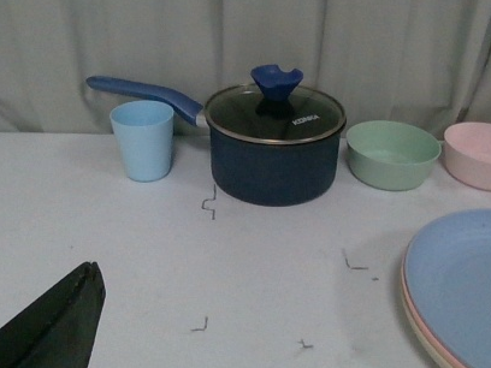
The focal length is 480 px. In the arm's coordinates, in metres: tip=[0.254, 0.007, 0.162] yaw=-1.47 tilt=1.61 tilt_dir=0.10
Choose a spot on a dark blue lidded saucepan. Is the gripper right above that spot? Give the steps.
Dark blue lidded saucepan: pixel (277, 146)
Going straight down, the gripper lands: below the image
Offset right in the image ≈ 0.032 m
Offset up in the image ≈ 0.376 m
Image right, in the arm's axes = (cos(yaw), sin(yaw)) = (cos(-1.47), sin(-1.47)) = (0.101, -0.995)
Image up, in the arm's axes = (-sin(yaw), cos(yaw)) = (0.995, 0.101)
Move = offset right × image right + offset up × image up = 0.032 × (0.101, -0.995) + 0.376 × (0.995, 0.101) = (0.377, 0.006) m
Goal = tip + move = (0.254, 0.007) + (0.377, 0.006) = (0.631, 0.013) m
Length of the move = √(0.377² + 0.006²) = 0.377 m
Lined up (within 0.02 m)? 0.377 ≥ 0.02, so no
